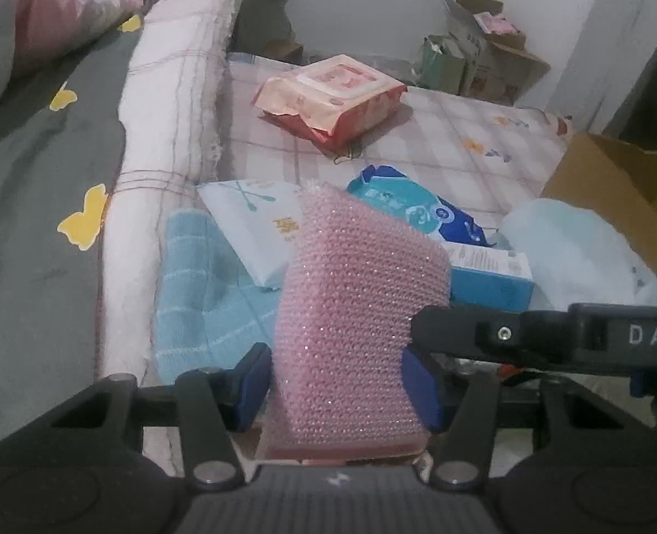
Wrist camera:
Distance from camera to point (296,422): does it exceed 8 inches?
No.

What is the distance between point (454,45) and point (468,324), measured point to point?
~74.2 inches.

depth from camera for point (454,45)
~63.6 inches.

So is point (180,41) further from the camera than 9.7 inches, would you say?
Yes.

Does point (412,294) appear closer to the camera than point (468,324) in this picture?
No.

